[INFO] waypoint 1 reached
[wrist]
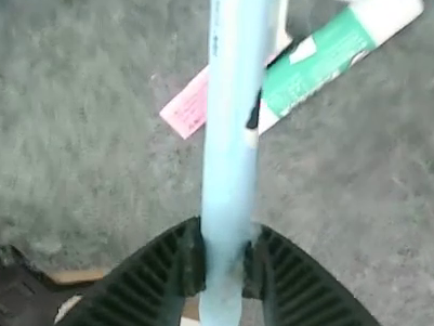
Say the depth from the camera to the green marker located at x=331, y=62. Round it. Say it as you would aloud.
Nineteen centimetres
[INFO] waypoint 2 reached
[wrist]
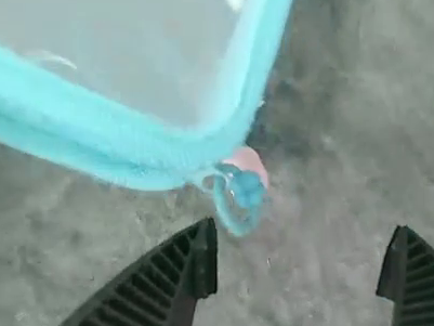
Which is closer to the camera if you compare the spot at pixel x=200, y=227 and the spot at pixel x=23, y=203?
The spot at pixel x=200, y=227
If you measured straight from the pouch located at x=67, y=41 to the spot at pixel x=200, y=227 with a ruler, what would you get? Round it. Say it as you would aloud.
Thirteen centimetres
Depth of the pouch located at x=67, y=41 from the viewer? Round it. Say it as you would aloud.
Twenty-two centimetres
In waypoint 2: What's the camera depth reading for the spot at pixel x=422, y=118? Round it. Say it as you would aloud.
Twenty-three centimetres
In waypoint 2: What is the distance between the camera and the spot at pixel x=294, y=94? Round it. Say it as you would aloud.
Twenty-three centimetres
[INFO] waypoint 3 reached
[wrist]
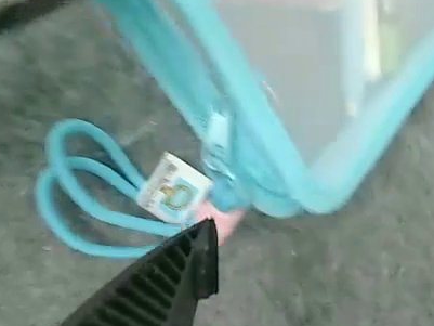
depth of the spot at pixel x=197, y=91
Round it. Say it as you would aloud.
Eighteen centimetres
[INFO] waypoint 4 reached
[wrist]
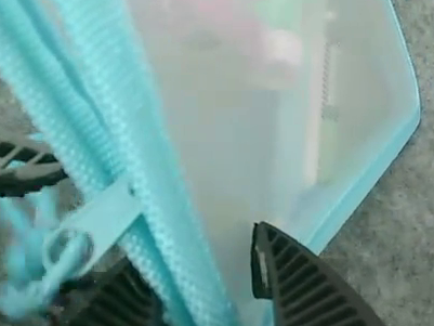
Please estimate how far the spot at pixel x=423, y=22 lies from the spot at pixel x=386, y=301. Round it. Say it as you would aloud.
Fifteen centimetres
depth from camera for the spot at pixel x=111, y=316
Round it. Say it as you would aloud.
Ten centimetres
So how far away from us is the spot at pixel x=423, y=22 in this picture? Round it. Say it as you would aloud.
Twenty-seven centimetres
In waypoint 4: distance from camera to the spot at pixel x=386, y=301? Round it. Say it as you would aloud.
Twenty-four centimetres
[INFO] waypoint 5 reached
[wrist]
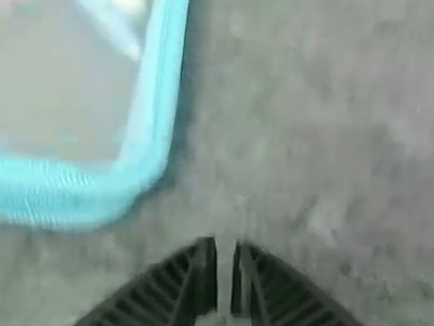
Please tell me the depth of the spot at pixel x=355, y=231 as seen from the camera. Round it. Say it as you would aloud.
Seventeen centimetres
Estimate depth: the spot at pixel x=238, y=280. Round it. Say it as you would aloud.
Twelve centimetres
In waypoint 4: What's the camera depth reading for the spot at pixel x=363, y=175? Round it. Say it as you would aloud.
Twenty-three centimetres
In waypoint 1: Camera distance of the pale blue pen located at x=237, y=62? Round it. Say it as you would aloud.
Ten centimetres
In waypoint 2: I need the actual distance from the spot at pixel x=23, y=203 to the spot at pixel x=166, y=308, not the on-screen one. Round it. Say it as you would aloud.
Fifteen centimetres
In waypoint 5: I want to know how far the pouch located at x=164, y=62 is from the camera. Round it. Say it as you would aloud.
Eighteen centimetres
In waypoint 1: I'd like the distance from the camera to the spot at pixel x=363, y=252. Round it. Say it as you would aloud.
Twenty-three centimetres
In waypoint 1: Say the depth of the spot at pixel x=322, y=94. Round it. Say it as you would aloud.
Twenty-one centimetres
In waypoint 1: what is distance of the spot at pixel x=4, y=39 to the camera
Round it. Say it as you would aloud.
Twenty-one centimetres
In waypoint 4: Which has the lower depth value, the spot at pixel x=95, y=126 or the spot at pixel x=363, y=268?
The spot at pixel x=95, y=126
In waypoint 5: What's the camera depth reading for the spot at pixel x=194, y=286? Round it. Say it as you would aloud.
Twelve centimetres
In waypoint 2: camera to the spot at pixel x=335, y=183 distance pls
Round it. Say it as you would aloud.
Twenty-three centimetres
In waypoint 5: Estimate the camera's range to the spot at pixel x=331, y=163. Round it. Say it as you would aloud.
Eighteen centimetres
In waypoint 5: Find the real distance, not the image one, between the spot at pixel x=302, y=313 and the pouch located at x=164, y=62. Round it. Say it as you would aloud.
Eleven centimetres
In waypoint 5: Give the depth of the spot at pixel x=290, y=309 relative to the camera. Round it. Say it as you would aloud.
Ten centimetres
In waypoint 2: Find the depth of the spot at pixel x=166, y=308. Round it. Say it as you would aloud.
Ten centimetres
